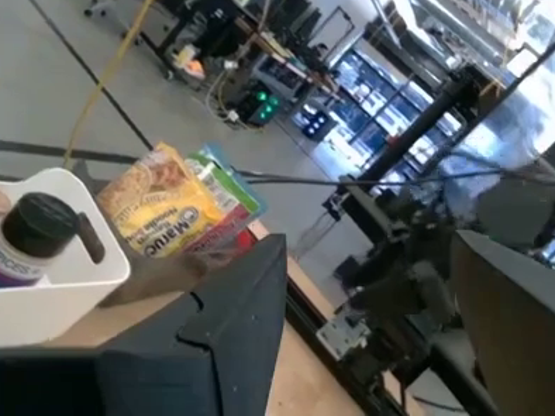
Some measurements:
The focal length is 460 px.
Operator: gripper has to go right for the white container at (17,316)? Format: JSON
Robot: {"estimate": false}
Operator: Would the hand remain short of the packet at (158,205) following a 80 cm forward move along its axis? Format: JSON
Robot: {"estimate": false}
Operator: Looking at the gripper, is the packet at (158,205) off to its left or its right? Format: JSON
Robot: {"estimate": "left"}
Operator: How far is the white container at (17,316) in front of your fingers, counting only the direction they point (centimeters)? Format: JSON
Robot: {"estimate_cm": 16.6}
